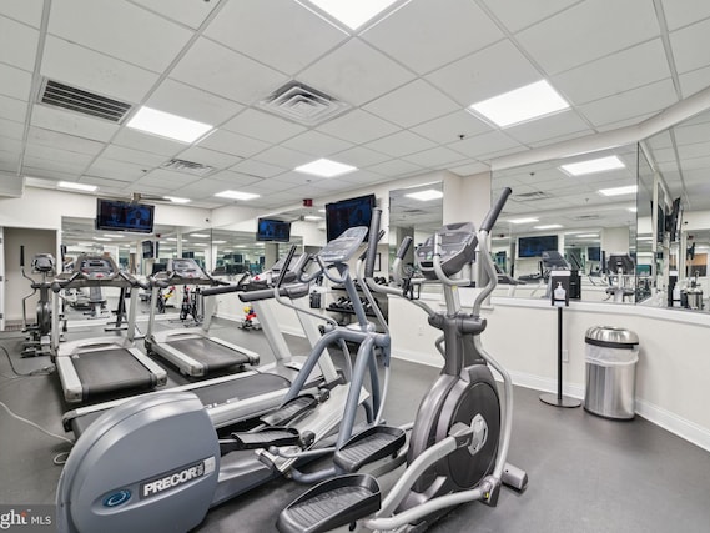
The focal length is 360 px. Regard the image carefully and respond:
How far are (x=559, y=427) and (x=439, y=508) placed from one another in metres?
1.85

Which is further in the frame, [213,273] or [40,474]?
[213,273]

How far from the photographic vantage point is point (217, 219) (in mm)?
9422

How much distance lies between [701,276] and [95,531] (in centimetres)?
433

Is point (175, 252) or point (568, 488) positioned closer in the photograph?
point (568, 488)

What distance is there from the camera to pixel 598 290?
4.04 m

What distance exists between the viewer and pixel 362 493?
4.83 ft

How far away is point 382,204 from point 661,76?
382 centimetres

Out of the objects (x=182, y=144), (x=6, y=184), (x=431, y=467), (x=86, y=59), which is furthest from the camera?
(x=6, y=184)

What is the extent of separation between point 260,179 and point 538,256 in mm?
4391

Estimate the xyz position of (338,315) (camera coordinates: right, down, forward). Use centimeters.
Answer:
(-28, 87, 644)

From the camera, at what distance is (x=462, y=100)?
9.93ft

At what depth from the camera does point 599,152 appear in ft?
12.4

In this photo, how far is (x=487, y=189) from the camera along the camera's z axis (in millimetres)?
4923

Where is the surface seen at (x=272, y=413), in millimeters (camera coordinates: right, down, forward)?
(-562, 1013, 2485)

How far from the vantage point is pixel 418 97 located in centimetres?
302

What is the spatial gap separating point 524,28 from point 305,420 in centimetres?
290

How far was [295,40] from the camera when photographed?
2327 millimetres

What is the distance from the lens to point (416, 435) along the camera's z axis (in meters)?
1.72

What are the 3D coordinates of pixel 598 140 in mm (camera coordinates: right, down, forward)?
(2602, -1345, 3711)

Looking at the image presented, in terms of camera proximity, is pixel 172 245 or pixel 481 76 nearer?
pixel 481 76

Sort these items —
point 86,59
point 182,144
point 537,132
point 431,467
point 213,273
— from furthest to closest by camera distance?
point 213,273 → point 182,144 → point 537,132 → point 86,59 → point 431,467

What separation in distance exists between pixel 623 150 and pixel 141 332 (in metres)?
8.05
